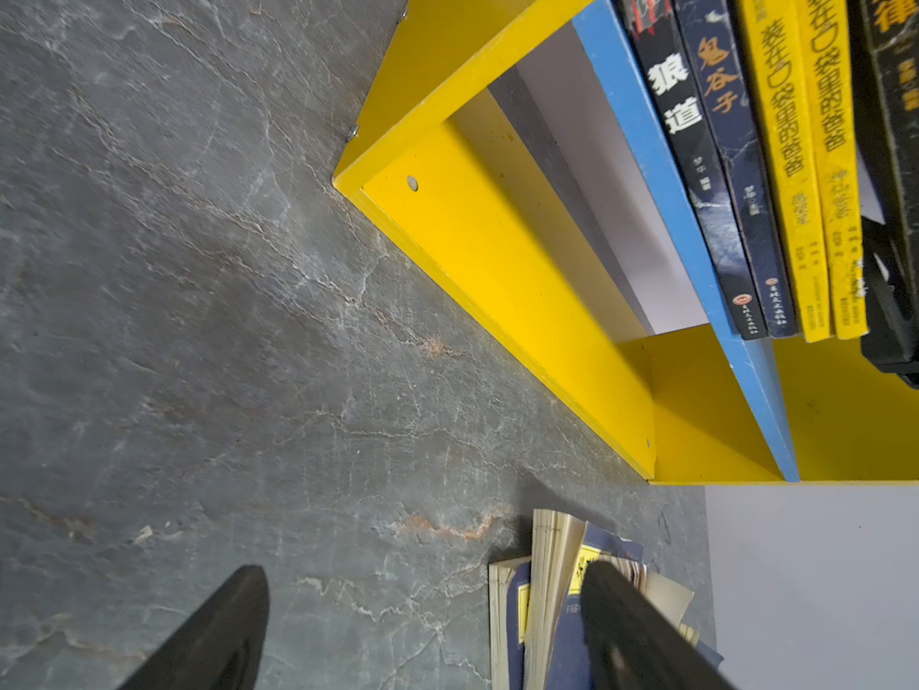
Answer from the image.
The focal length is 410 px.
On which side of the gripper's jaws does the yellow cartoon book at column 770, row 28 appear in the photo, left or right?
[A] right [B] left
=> A
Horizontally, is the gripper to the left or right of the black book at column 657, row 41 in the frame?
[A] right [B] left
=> B
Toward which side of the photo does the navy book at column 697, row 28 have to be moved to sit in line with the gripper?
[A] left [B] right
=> A
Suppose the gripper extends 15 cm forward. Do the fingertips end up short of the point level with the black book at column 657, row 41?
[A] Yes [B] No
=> B
